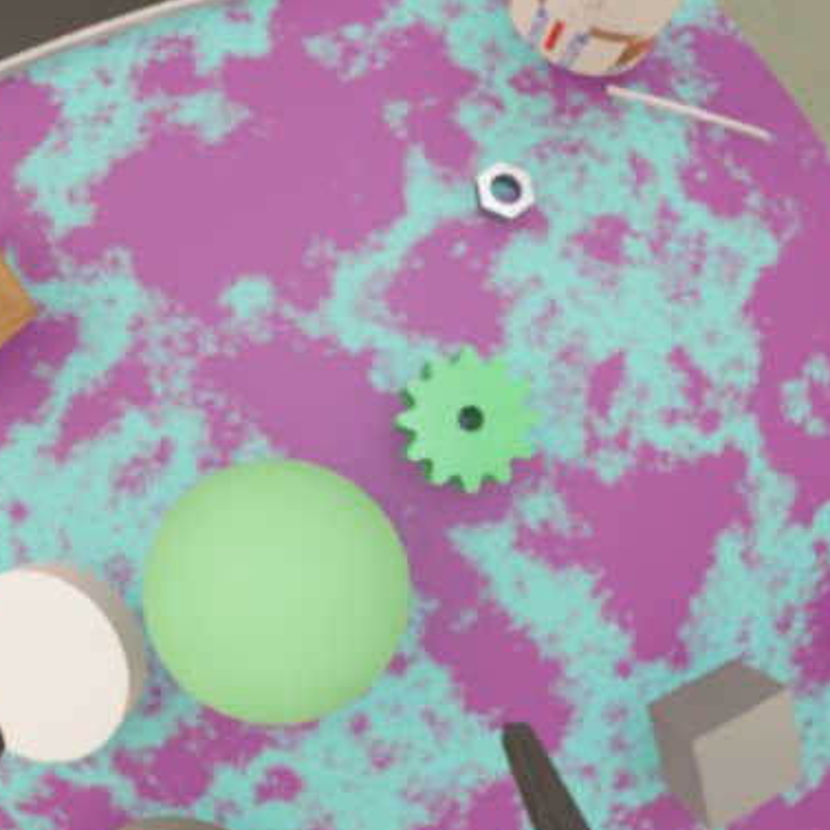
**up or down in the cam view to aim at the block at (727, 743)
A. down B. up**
A

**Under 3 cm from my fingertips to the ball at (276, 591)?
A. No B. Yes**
A

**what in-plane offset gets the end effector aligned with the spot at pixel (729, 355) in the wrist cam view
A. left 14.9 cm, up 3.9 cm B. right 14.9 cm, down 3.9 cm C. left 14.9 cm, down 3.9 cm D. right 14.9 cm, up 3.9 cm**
D

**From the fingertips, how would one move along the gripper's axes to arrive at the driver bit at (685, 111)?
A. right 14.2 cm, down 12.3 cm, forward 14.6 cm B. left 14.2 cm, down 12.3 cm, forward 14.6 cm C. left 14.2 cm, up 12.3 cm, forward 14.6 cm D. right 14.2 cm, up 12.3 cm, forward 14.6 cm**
D

